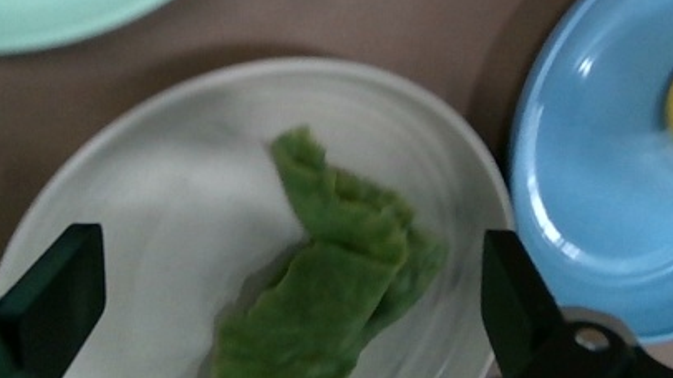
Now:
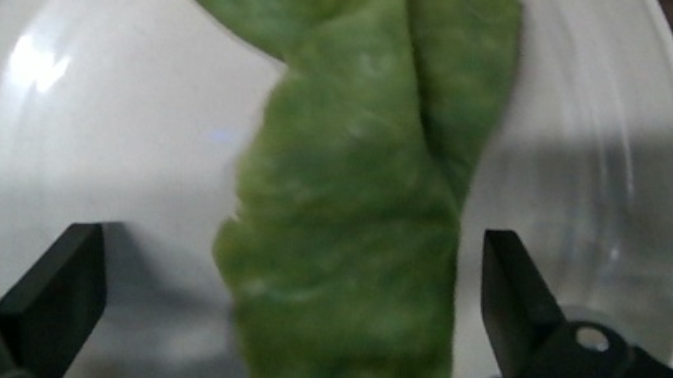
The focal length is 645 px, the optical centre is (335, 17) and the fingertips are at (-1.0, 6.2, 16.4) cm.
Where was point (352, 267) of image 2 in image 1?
[293, 366]
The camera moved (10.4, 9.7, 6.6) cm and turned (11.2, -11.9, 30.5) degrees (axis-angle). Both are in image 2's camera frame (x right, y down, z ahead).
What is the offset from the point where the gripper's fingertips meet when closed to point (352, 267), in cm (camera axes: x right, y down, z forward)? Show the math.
Same point in image 1: (293, 366)
Lens distortion: small
Corrected for the turn = (293, 366) rotated by (-11.2, 11.9, -30.5) degrees = (681, 493)
Shift in x = 681 - 352 = 329 px
Pixels from centre = 681 - 335 = 346 px
Depth = (focal length × move right - pixels from centre × move ahead) / shift = (645 × 10.4 - 346 × 6.6) / 329 = (6708 - 2283.6) / 329 = 4424.4 / 329 = 13.4 cm
Right of the camera = (x - centre x) × depth / focal length = (352 - 335) × 13.4 / 645 = 0.4 cm
Down from the camera = (y - centre y) × depth / focal length = (267 - 17) × 13.4 / 645 = 5.2 cm
Offset = (right, down, depth) - fingertips = (0.4, 5.2, 13.4) - (-1.0, 6.2, 16.4) = (1.4, -1.0, -3.0) cm
Between the fingers? maybe
